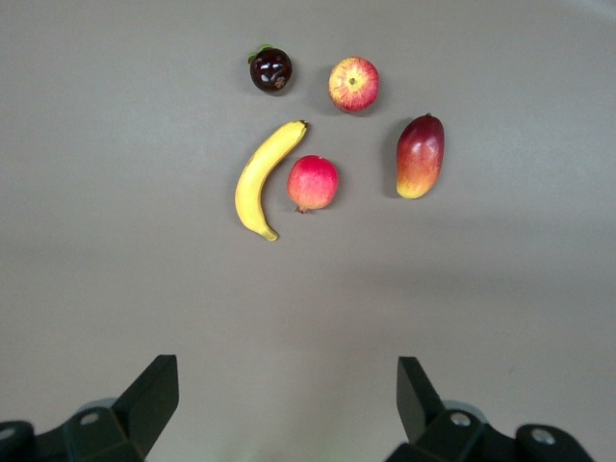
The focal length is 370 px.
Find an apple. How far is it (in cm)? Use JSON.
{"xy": [353, 77], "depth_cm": 49.8}
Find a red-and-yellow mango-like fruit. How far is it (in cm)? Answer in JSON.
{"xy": [422, 139], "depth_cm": 52.2}
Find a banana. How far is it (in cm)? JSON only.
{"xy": [287, 137], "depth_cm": 55.1}
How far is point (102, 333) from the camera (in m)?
0.655
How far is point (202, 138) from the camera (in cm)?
58.9
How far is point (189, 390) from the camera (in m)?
0.670
